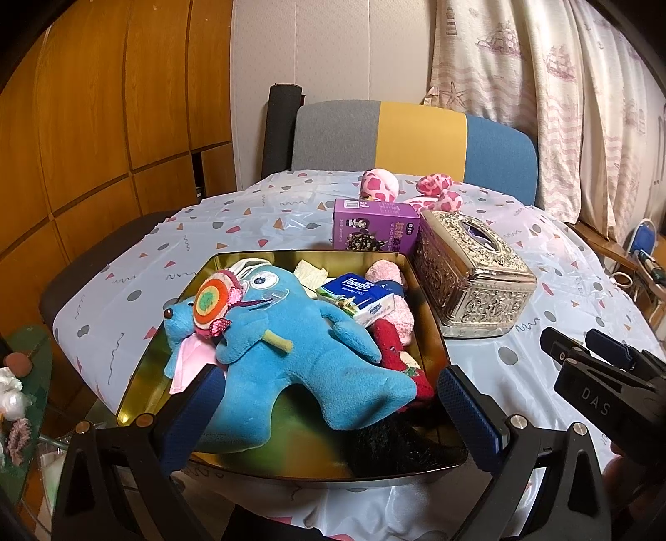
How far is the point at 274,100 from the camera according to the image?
998 millimetres

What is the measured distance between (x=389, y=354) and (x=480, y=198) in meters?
0.788

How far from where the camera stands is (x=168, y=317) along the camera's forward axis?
202mm

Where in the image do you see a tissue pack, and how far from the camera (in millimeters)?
[362,297], 252 millimeters

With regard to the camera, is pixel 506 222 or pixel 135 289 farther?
pixel 506 222

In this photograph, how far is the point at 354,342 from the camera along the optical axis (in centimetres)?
18.7

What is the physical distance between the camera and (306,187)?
718 mm

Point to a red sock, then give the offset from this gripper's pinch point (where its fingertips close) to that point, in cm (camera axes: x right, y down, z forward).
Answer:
[391, 345], offset (5.4, 1.4, 8.7)

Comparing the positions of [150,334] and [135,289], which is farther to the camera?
[135,289]

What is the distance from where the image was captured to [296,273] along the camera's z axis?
337mm

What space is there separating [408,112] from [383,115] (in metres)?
0.110

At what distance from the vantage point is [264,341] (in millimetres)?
182

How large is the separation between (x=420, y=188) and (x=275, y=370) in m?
0.411

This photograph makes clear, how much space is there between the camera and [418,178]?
2.645 ft

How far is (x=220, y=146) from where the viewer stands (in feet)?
3.911

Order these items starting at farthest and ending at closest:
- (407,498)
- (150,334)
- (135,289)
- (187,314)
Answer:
(135,289) > (150,334) > (187,314) > (407,498)

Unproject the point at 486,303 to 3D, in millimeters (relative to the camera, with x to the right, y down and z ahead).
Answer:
(172, 14, 245)

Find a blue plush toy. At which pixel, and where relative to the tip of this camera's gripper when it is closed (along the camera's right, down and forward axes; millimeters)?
(312,350), offset (-13, 8, 50)

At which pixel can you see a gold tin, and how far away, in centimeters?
(166, 353), 23.0 centimeters

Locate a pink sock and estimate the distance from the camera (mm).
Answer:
[393, 308], 265 mm

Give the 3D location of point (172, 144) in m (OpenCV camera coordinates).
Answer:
(-0.716, -0.663, 0.857)

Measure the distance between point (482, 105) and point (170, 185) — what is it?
150.9 cm
